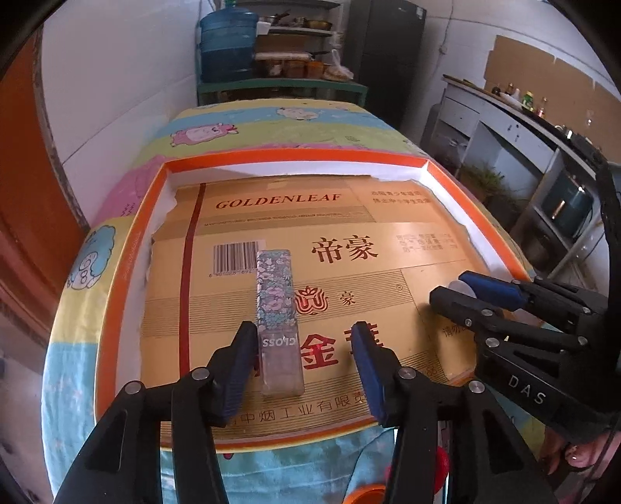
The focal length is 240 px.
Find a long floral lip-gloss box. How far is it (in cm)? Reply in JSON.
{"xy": [278, 318], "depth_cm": 11.3}
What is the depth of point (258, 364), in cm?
11.4
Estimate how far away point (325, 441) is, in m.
0.094
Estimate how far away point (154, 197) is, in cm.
16.5
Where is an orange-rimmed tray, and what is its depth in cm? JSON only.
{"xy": [127, 248], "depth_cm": 12.0}
